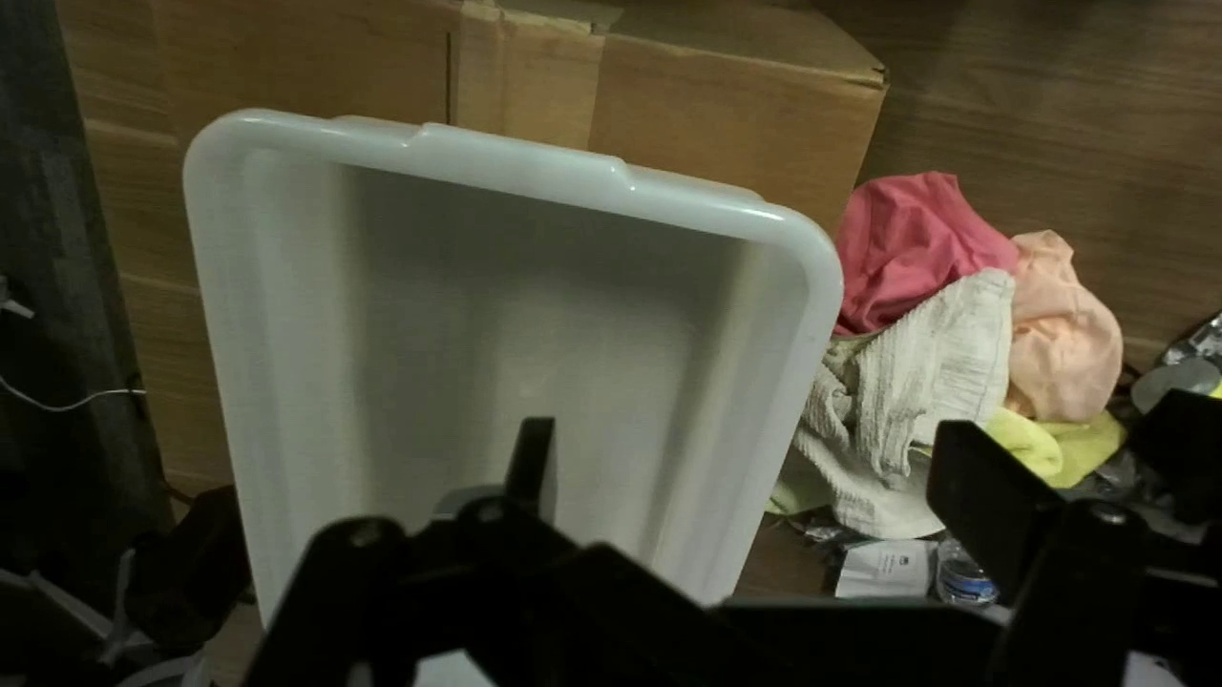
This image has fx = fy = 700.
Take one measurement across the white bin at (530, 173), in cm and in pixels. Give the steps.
True size ≈ 27.1 cm
Opposite edges: (216, 368), (826, 341)
Size in pixels = sqrt((826 - 216)^2 + (368 - 341)^2) = 611 px
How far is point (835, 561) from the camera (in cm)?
83.3
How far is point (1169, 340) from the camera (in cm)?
65.3
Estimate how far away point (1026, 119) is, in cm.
56.6
